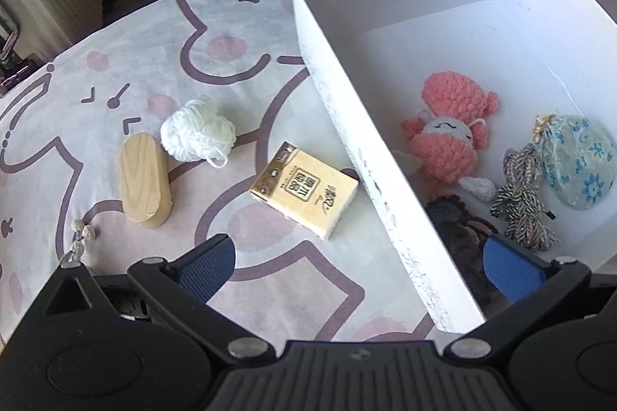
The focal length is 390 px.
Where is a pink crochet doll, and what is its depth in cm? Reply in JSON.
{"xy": [448, 129], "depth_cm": 29.5}
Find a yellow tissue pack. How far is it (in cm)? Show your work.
Pixel: (305, 188)
Opposite edges: (268, 164), (344, 211)
Apparent size = √((344 − 268)² + (211 − 164)²) = 89 px
Physical size ≈ 7.3 cm
Distance = focal length × physical size / apparent size = 390 × 7.3 / 89 = 32.0 cm
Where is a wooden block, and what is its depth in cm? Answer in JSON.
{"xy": [143, 178], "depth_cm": 30.2}
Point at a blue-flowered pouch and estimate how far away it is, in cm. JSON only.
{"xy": [580, 161], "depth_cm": 31.7}
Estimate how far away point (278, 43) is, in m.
0.387
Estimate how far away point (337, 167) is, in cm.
33.3
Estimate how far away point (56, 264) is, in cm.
28.6
